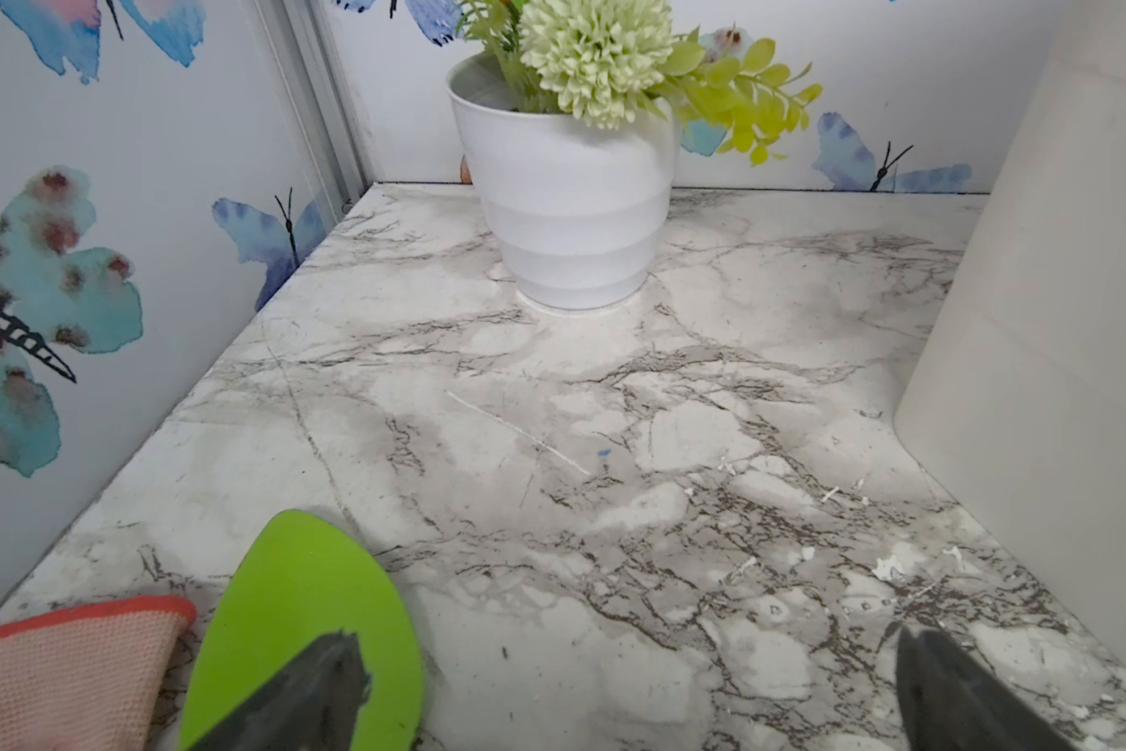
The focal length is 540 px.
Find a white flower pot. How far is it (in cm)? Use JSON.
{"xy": [569, 215], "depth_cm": 27.7}
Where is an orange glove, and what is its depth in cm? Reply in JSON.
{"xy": [59, 683], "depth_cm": 17.4}
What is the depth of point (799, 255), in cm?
37.1
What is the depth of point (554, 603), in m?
0.20
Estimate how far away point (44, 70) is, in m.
0.28
